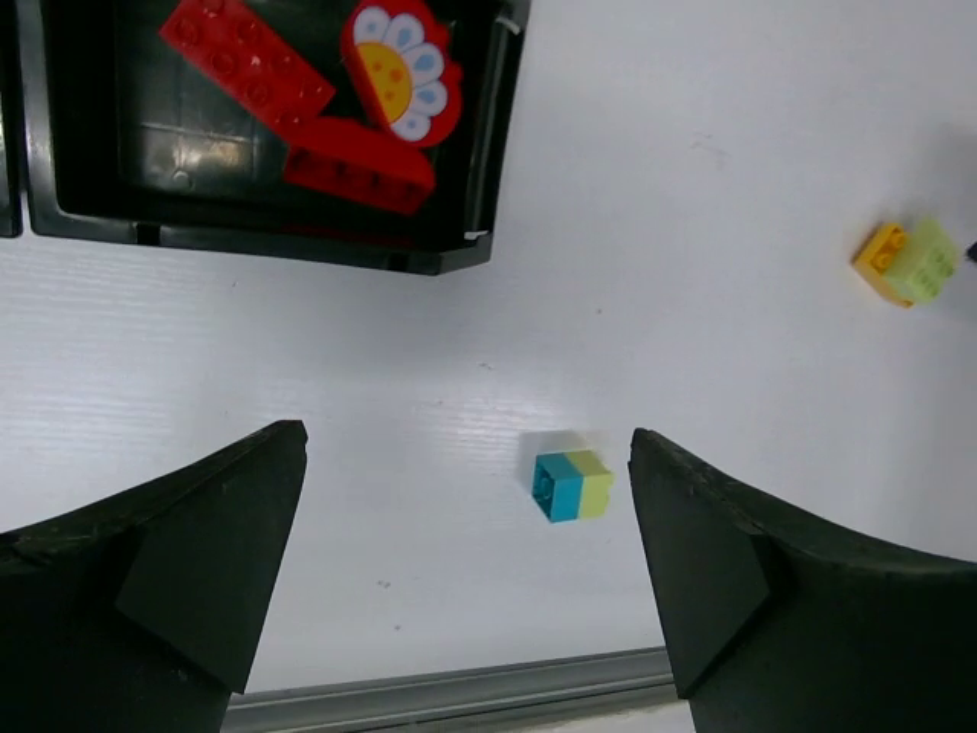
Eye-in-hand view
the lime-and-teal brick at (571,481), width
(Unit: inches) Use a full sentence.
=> For the lime-and-teal brick at (571,481), the width is 2.0 inches.
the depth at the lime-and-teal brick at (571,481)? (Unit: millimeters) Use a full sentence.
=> From the lens, the lime-and-teal brick at (571,481) is about 370 millimeters away.
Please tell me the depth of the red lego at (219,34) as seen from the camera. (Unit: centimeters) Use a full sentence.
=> Along the camera's viewing axis, the red lego at (219,34) is 23.8 centimeters out.
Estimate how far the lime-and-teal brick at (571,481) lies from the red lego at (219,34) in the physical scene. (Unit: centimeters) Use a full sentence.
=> Taking depth into account, the red lego at (219,34) and the lime-and-teal brick at (571,481) are 29.0 centimeters apart.
